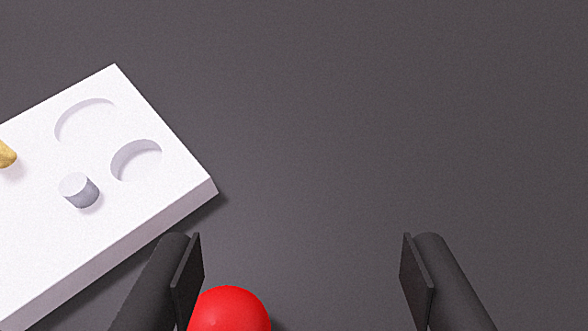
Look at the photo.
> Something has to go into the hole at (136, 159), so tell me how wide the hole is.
3.4 centimetres
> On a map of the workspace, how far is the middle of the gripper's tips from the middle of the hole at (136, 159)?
15.1 centimetres
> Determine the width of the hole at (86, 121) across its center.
4.4 centimetres
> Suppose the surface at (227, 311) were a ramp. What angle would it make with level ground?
21 degrees
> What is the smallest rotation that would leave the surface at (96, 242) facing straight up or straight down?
0 degrees
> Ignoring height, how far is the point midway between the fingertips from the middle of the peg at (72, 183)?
15.8 centimetres
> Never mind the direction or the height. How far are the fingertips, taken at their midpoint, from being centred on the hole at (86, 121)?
20.9 centimetres
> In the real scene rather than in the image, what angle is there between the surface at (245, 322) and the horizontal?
38 degrees
